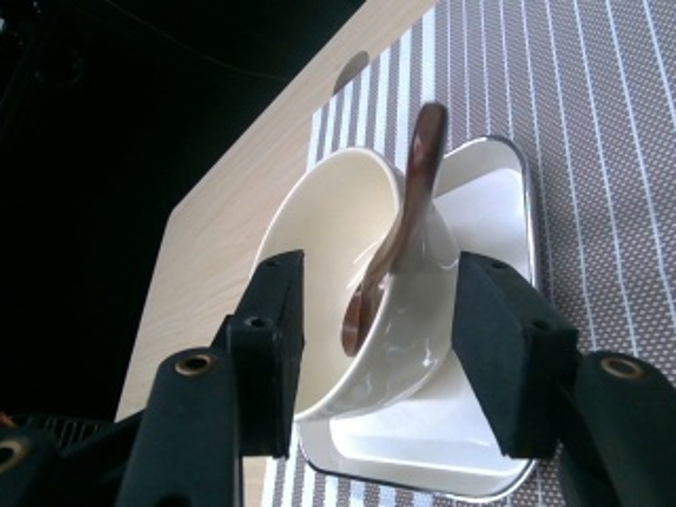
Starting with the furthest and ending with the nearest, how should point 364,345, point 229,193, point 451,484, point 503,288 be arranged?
point 229,193 > point 451,484 > point 364,345 > point 503,288

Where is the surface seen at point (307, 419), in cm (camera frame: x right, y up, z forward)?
(-1.2, -6.2, 17.2)

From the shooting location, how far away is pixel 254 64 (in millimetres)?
1591

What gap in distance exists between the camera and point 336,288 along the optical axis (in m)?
0.259

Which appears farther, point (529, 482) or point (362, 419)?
point (362, 419)

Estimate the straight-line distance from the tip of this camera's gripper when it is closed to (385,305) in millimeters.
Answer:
44

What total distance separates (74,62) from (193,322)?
1212mm

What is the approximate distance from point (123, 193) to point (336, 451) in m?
1.319

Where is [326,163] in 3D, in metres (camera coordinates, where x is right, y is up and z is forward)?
(-0.006, 0.043, 0.221)

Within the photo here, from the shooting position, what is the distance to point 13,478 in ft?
0.162

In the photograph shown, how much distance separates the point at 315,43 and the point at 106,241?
93.5 centimetres

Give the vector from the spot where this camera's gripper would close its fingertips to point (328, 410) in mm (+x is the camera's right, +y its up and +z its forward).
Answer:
(-12, -52, 57)

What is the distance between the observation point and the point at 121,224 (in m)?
1.343

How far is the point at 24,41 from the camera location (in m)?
1.274

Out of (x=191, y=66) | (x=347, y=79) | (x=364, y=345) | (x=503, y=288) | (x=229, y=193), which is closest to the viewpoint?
(x=503, y=288)

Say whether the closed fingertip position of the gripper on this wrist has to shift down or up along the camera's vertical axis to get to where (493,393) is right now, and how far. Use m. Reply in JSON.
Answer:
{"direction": "down", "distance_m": 0.019}

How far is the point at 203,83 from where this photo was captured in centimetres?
161.2

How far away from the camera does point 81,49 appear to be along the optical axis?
1374 millimetres

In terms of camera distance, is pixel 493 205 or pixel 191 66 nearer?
pixel 493 205

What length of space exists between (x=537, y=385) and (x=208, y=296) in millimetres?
483

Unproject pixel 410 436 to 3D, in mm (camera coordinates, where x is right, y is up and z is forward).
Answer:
(34, -85, 213)

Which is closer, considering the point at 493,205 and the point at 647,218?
the point at 647,218

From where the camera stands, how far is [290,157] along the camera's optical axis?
0.447 meters

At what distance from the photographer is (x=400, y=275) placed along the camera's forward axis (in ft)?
0.512

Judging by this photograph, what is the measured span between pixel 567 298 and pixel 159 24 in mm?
1606

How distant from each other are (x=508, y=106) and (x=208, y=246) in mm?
438

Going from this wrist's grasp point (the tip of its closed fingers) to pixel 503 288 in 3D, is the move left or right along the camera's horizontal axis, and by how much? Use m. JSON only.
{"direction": "right", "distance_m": 0.022}
